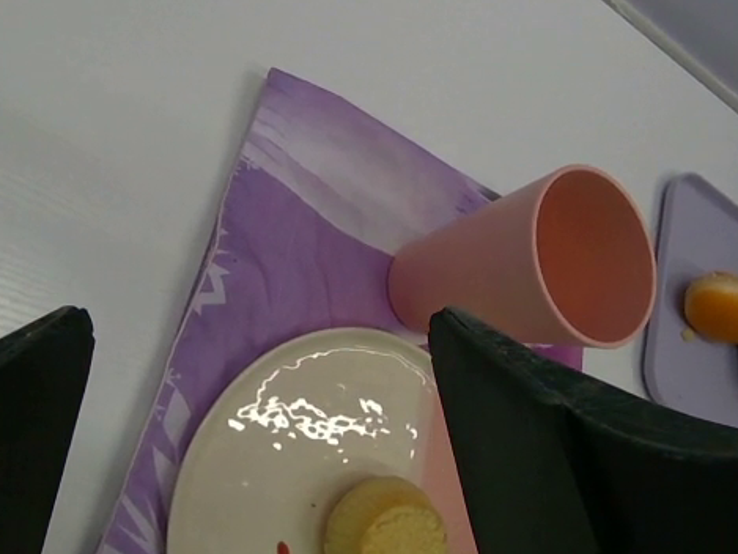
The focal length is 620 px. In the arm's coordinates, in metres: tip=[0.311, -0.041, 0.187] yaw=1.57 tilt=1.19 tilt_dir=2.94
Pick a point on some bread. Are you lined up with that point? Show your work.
Bread: at (386, 542)
Where the gripper would land, going straight down: (113, 366)
Offset right in the image ≈ 0.127 m
Offset up in the image ≈ -0.085 m
Image right, in the arm's axes = (cos(yaw), sin(yaw)) = (cos(1.57), sin(1.57)) = (0.001, 1.000)
Image up, in the arm's axes = (-sin(yaw), cos(yaw)) = (-1.000, 0.001)
Move = offset right · image right + offset up · image up = 0.127 · (0.001, 1.000) + (-0.085) · (-1.000, 0.001) = (0.085, 0.127) m
Goal = tip + move = (0.311, -0.041) + (0.085, 0.127) = (0.396, 0.086) m
Distance to move = √(0.085² + 0.127²) = 0.153 m
Lined up (within 0.02 m)? 0.153 ≥ 0.02, so no
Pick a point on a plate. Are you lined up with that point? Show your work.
Plate: at (337, 408)
Where the gripper would land, going straight down: (113, 366)
Offset right in the image ≈ 0.122 m
Offset up in the image ≈ -0.021 m
Image right, in the arm's axes = (cos(yaw), sin(yaw)) = (cos(1.57), sin(1.57)) = (0.001, 1.000)
Image up, in the arm's axes = (-sin(yaw), cos(yaw)) = (-1.000, 0.001)
Move = offset right · image right + offset up · image up = 0.122 · (0.001, 1.000) + (-0.021) · (-1.000, 0.001) = (0.021, 0.122) m
Goal = tip + move = (0.311, -0.041) + (0.021, 0.122) = (0.332, 0.081) m
Distance to move = √(0.021² + 0.122²) = 0.124 m
Lined up (within 0.02 m)? 0.124 ≥ 0.02, so no
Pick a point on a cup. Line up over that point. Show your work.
Cup: at (568, 266)
Where the gripper would land, going straight down: (113, 366)
Offset right in the image ≈ 0.226 m
Offset up in the image ≈ 0.053 m
Image right, in the arm's axes = (cos(yaw), sin(yaw)) = (cos(1.57), sin(1.57)) = (0.001, 1.000)
Image up, in the arm's axes = (-sin(yaw), cos(yaw)) = (-1.000, 0.001)
Move = offset right · image right + offset up · image up = 0.226 · (0.001, 1.000) + 0.053 · (-1.000, 0.001) = (-0.053, 0.226) m
Goal = tip + move = (0.311, -0.041) + (-0.053, 0.226) = (0.258, 0.185) m
Distance to move = √((-0.053)² + 0.226²) = 0.232 m
Already lined up (within 0.02 m)? 0.232 ≥ 0.02, so no
